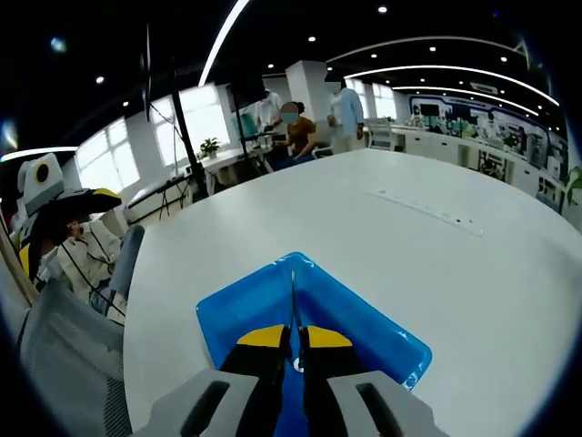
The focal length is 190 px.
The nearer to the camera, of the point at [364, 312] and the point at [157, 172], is the point at [364, 312].
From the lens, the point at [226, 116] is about 3.49 metres away.
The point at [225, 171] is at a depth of 2.64 metres.
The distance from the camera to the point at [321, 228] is 0.34 metres.
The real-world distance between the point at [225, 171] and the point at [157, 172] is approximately 1.94 metres.
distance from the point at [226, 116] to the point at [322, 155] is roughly 2.90 metres
